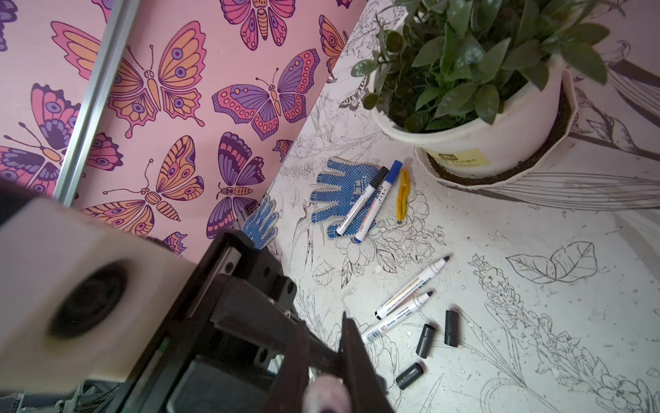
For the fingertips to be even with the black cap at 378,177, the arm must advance 0.285 metres.
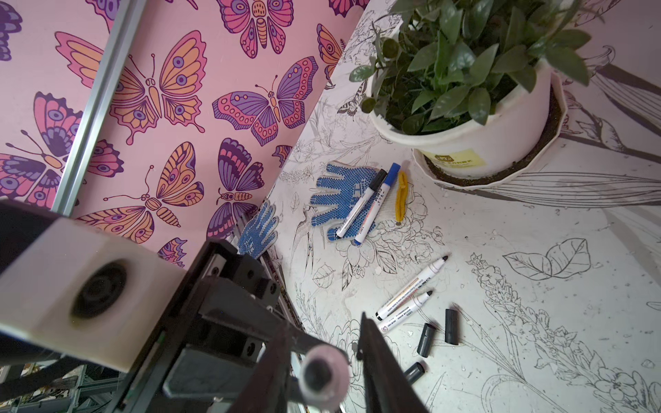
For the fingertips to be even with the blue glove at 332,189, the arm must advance 0.375 metres.
